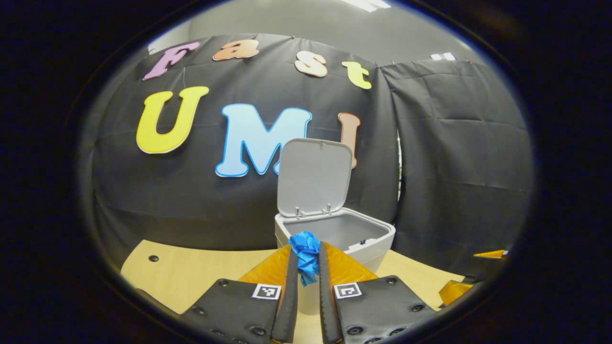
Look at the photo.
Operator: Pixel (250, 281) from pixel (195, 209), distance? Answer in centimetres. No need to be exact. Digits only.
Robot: 60
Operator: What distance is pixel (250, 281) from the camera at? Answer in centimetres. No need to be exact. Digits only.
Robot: 7
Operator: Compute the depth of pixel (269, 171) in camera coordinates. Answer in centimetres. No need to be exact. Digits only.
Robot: 62
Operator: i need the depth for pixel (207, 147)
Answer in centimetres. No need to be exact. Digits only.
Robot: 50
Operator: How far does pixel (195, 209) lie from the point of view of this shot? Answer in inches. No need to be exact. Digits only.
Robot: 19
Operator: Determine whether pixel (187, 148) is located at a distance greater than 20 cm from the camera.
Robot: yes
